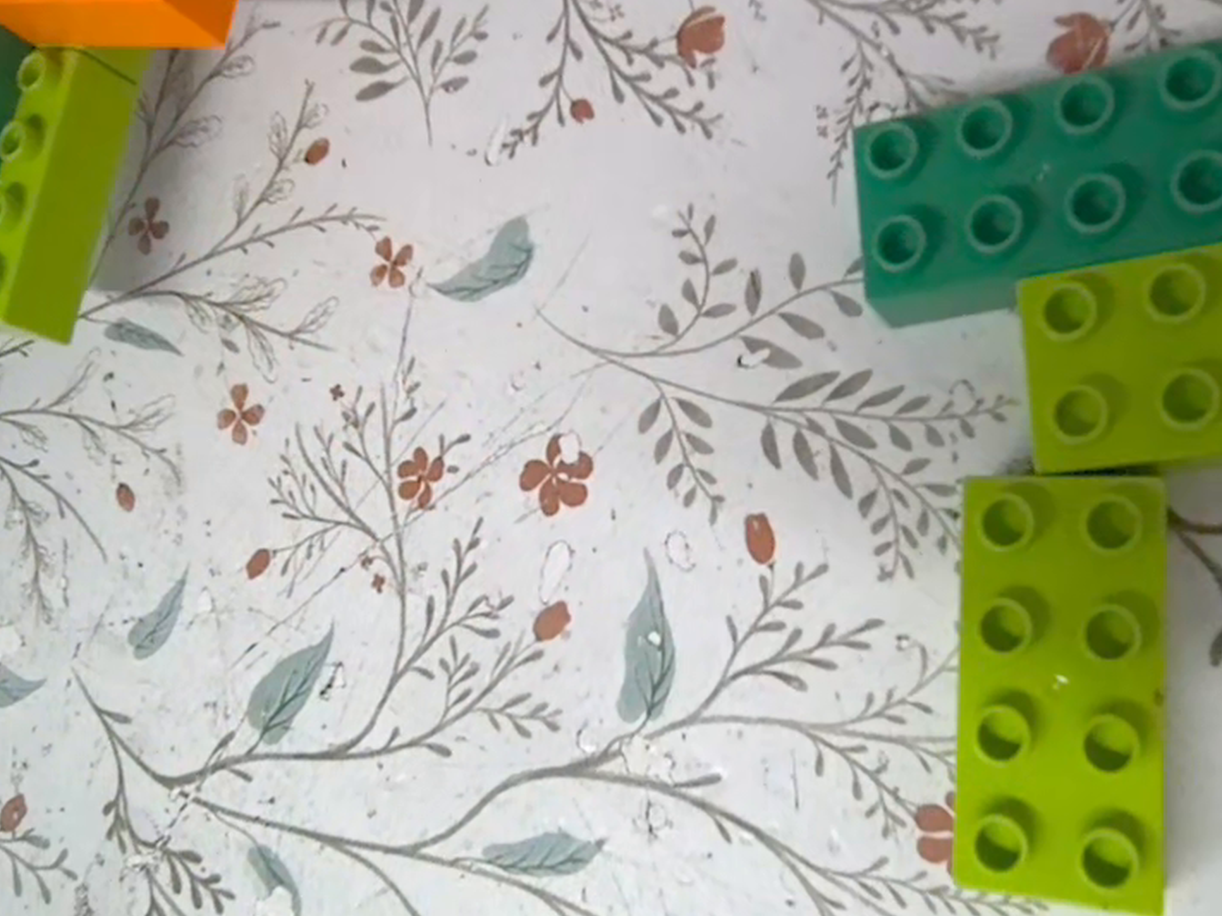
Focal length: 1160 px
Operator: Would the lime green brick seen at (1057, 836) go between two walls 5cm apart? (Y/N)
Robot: Y.
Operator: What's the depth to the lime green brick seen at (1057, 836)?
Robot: ~18.3cm.
